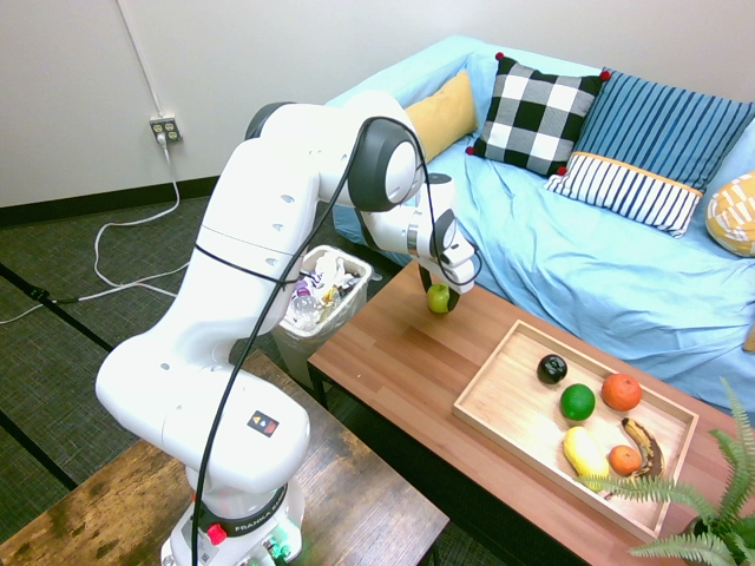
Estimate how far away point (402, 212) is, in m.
0.91
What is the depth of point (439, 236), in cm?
88.5
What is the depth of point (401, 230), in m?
0.90
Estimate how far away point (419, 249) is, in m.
0.91
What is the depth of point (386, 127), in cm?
51.3
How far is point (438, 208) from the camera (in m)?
0.90
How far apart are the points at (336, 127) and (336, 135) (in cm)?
1.0
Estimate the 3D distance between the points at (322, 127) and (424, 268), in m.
0.66
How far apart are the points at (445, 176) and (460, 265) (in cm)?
19.3
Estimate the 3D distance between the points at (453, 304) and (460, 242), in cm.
17.8
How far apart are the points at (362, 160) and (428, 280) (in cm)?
69.2
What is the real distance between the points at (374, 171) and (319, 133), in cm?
8.2
